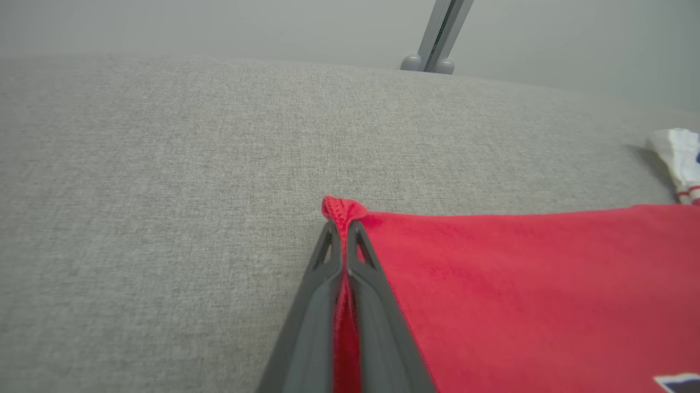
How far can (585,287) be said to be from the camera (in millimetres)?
114

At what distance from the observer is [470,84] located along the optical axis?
0.244 metres

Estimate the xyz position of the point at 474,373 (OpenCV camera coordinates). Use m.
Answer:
(0.043, 0.057, 0.090)

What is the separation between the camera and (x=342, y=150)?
15.6 centimetres

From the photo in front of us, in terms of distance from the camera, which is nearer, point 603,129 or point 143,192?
point 143,192

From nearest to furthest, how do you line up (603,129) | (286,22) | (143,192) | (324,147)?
(143,192), (324,147), (603,129), (286,22)

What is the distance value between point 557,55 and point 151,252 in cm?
78.1

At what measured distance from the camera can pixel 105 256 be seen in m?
0.102

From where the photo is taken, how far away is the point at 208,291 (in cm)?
10.0

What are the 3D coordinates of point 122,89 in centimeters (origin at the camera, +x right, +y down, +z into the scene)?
(-14.7, -7.7, 16.7)

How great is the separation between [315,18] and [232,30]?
0.147 m

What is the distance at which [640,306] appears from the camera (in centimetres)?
11.1

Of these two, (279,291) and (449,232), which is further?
(449,232)

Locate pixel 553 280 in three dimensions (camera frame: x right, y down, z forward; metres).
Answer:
(0.089, 0.032, 0.115)

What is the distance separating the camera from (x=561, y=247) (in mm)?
128

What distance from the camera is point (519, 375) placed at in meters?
0.091

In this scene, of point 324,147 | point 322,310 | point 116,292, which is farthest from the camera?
point 324,147

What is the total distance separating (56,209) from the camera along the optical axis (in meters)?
0.111

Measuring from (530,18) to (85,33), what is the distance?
2.635 feet

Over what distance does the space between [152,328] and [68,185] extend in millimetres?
86

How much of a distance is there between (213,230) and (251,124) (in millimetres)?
75

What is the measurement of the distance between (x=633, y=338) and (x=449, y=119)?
0.157m

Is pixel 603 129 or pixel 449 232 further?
pixel 603 129
